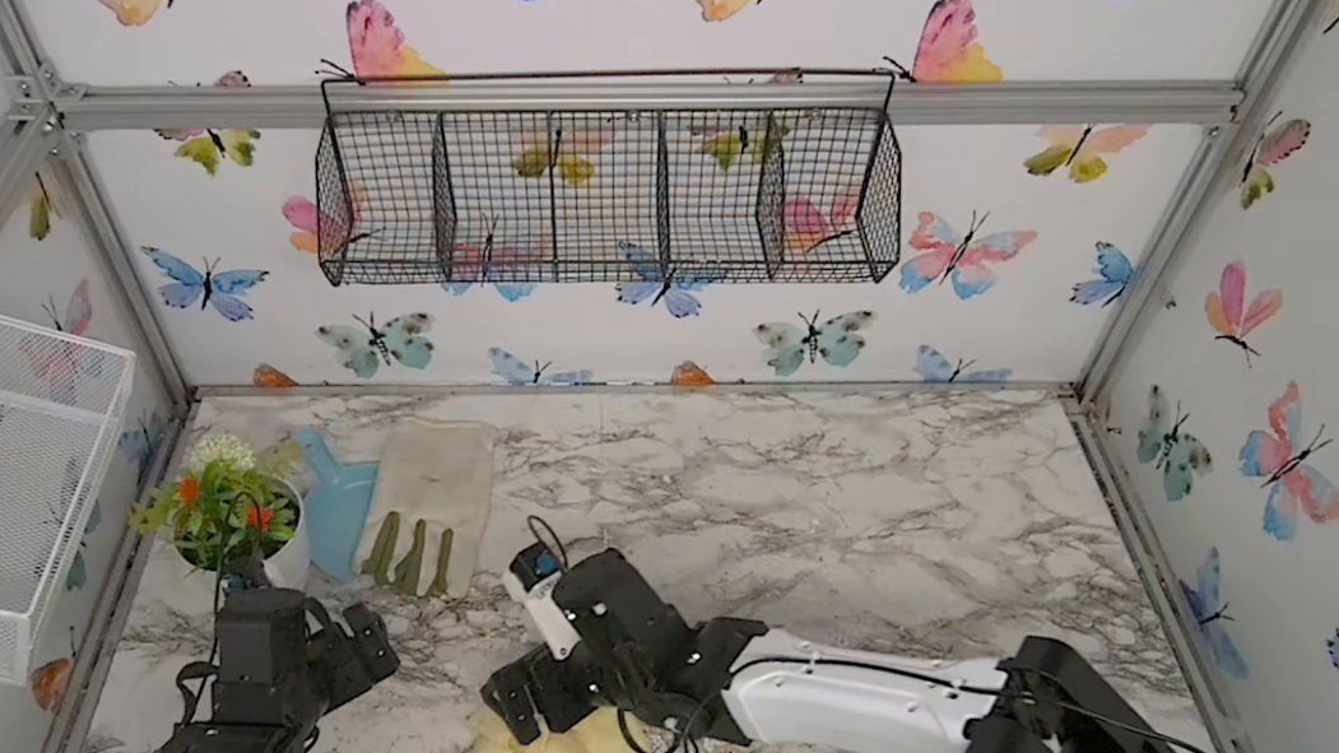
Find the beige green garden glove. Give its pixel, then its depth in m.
(433, 475), 1.119 m
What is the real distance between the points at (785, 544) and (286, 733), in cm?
60.8
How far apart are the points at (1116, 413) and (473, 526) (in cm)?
83.7
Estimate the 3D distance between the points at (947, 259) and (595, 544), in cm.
53.4
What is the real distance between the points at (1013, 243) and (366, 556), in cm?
82.1
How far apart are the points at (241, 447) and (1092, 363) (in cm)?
103.0
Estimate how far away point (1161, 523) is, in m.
1.150
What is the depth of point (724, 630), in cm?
68.1
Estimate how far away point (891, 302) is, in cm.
117.3
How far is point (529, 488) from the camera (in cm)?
113.4
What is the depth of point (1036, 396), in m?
1.231
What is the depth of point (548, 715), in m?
0.783
